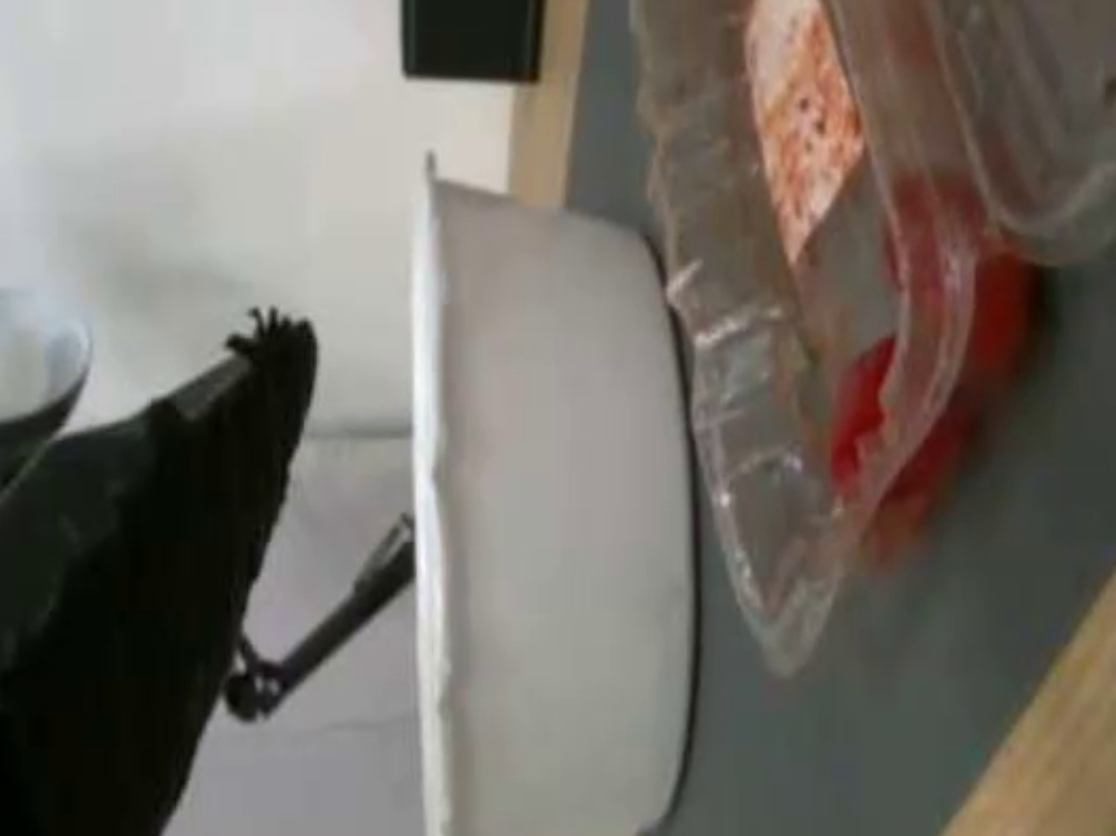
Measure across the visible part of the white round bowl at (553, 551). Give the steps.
Real span ≈ 9.3 cm
Opposite edges: (417, 554), (691, 548)
Apparent span = √((691 − 417)² + (554 − 548)²) = 274 px
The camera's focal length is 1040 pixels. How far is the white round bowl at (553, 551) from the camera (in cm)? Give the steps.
Distance = focal length × real span / apparent span = 1040 × 9.3 / 274 = 35.3 cm
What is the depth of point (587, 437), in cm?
35.1
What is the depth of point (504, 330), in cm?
35.3
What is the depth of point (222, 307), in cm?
98.5
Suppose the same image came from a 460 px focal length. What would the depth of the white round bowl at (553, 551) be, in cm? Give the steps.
Distance = focal length × real span / apparent span = 460 × 9.3 / 274 = 15.6 cm
